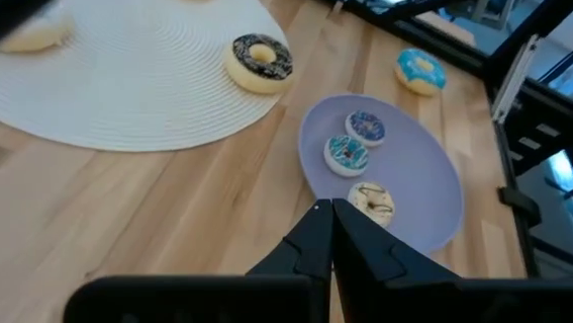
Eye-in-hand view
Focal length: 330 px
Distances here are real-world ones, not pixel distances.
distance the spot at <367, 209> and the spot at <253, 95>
Straight line: 17.7 cm.
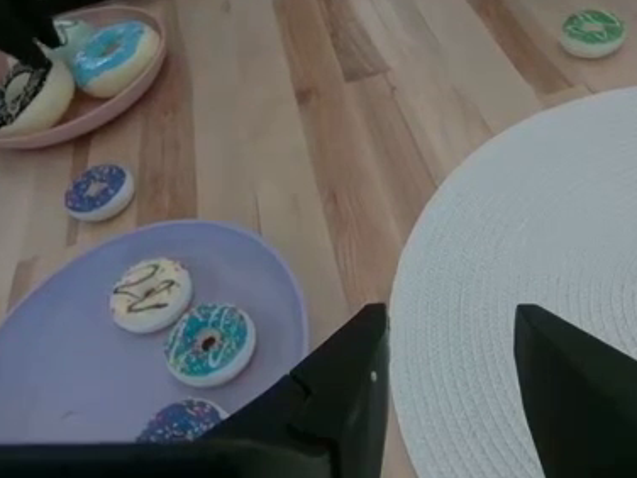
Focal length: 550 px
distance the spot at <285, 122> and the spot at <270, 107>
Straight line: 2.7 cm.
